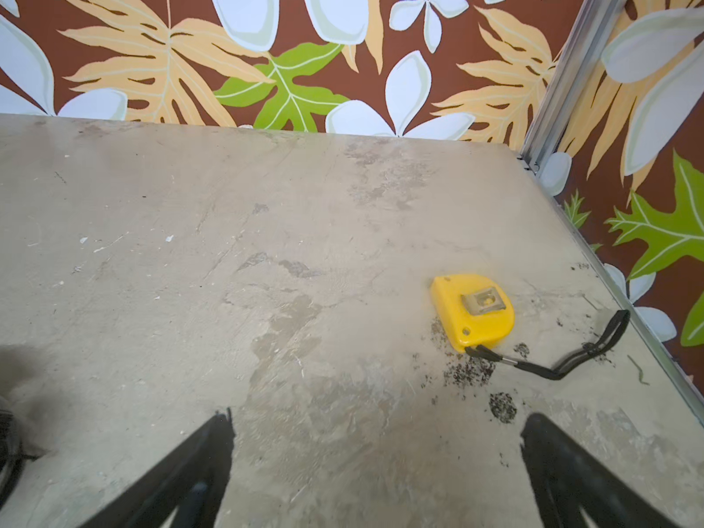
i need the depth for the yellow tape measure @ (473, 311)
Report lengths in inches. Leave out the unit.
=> 8.4
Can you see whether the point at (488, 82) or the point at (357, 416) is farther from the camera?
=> point at (488, 82)
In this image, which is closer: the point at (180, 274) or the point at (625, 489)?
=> point at (625, 489)
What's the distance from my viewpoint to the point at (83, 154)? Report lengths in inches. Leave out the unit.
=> 15.1
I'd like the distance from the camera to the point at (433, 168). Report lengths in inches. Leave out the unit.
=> 15.5
